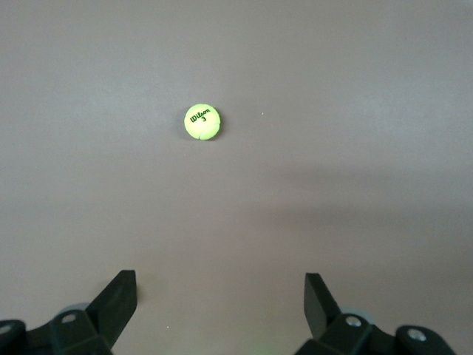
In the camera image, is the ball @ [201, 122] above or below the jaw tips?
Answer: above
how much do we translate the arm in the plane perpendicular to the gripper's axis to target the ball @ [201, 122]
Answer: 6.0 cm left / 13.8 cm up
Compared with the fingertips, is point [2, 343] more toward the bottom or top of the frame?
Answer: bottom
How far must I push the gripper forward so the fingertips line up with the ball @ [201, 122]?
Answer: ~38.3 cm
